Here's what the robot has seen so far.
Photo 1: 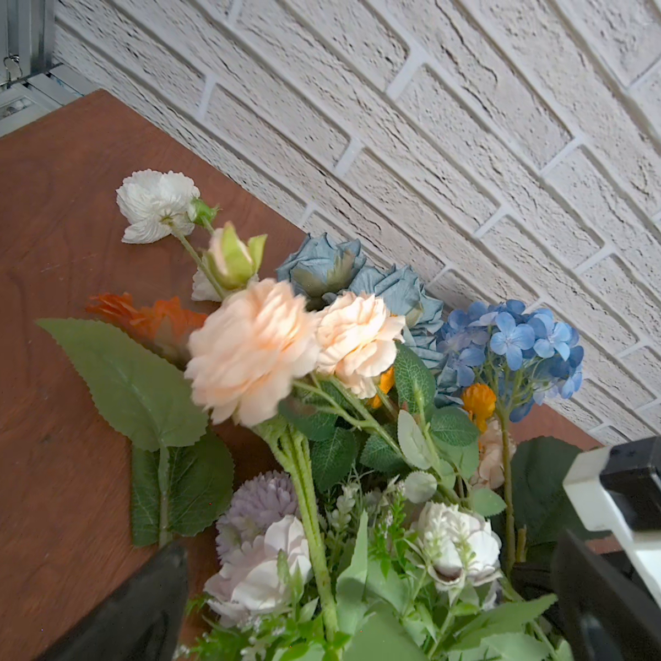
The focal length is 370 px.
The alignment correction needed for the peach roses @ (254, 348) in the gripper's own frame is five centimetres left and one centimetre up.
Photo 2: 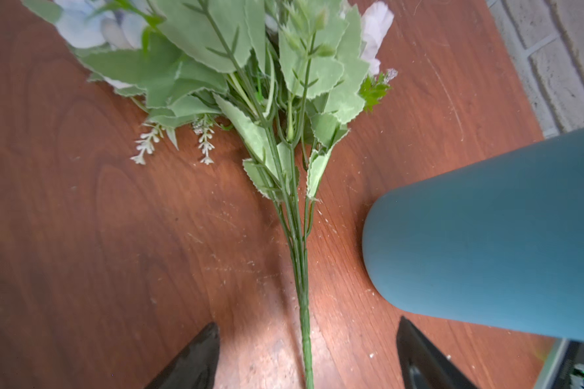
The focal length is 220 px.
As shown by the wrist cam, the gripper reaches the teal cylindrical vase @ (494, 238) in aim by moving up.
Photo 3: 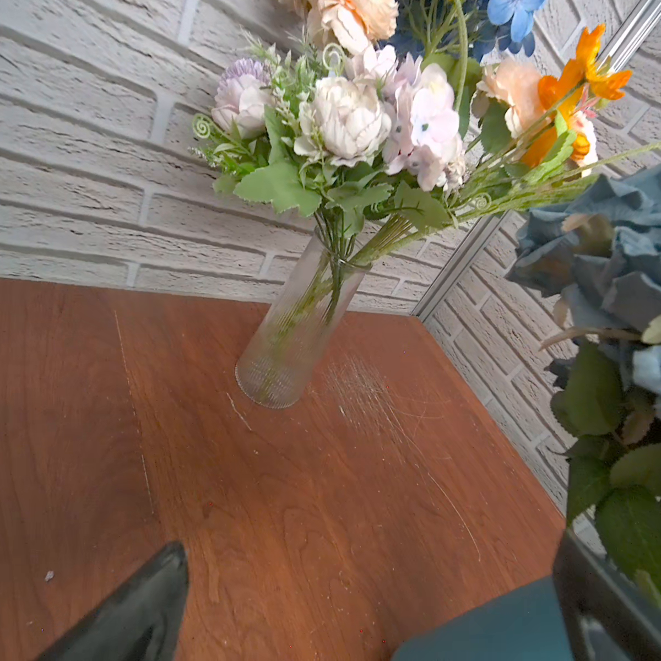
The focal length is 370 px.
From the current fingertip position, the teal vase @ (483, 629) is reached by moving eight centimetres right, nineteen centimetres down and eight centimetres forward.
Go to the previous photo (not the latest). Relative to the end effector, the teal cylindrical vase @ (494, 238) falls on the right.
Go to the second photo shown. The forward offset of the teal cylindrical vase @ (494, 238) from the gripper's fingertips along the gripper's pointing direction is two centimetres.
